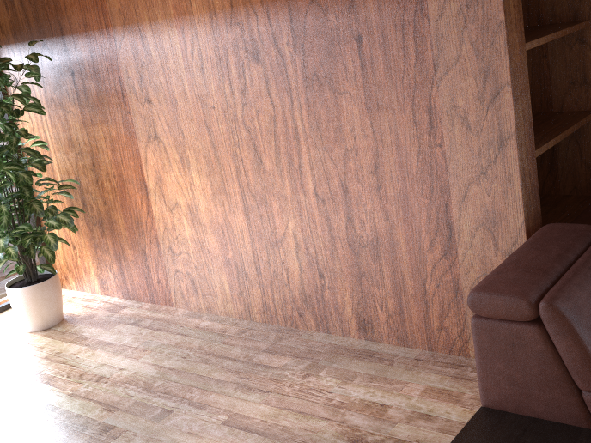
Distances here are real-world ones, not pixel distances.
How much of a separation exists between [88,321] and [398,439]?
2.08 m

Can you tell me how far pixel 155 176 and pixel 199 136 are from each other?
0.42m

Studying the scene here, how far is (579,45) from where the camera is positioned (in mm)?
3101

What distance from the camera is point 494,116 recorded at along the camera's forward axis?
254 cm

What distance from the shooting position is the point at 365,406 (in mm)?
2731

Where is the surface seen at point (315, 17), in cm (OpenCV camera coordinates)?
(8, -77, 286)

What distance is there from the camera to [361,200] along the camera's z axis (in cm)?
301

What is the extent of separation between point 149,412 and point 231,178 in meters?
1.06

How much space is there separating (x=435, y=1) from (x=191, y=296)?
2007 mm

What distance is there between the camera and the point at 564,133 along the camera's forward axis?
2.86 metres

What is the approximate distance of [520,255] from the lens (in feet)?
7.63

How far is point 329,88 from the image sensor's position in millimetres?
2929

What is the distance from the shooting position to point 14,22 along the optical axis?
13.3ft

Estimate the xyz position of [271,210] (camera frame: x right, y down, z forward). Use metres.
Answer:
(-0.11, -0.05, 3.34)

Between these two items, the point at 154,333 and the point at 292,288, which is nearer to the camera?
the point at 292,288

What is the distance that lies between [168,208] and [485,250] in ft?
5.49

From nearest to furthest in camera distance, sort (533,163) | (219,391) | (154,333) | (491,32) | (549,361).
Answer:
(549,361) < (491,32) < (533,163) < (219,391) < (154,333)

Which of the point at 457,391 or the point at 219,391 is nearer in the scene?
the point at 457,391

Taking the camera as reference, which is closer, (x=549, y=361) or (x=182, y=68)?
(x=549, y=361)

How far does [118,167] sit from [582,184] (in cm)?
225

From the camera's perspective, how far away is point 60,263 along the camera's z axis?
179 inches

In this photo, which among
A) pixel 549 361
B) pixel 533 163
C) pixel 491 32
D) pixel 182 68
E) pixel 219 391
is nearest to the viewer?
pixel 549 361

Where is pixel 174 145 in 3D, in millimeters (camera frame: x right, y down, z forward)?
(-565, -358, 3588)
